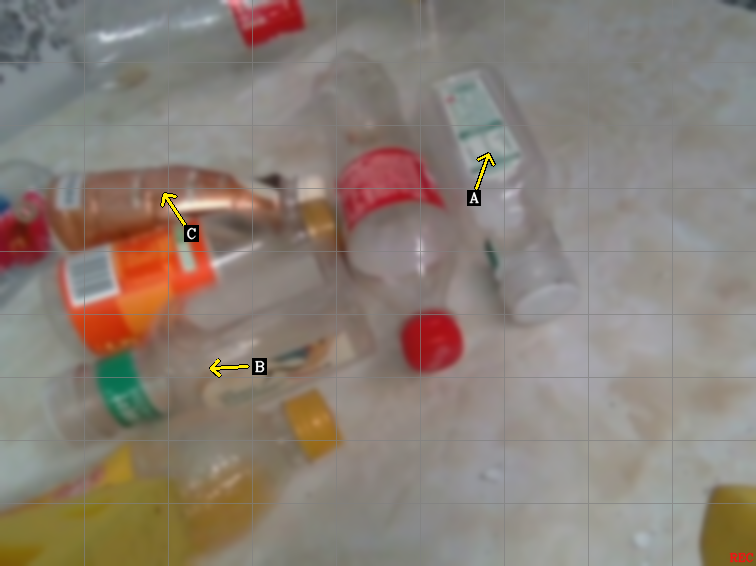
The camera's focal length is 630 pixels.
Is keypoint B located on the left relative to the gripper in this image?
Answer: Yes
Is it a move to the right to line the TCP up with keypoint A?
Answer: Yes
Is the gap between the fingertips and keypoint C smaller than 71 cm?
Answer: Yes
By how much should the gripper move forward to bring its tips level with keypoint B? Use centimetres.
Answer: 18.9 cm
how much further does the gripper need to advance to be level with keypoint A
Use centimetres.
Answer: 27.9 cm
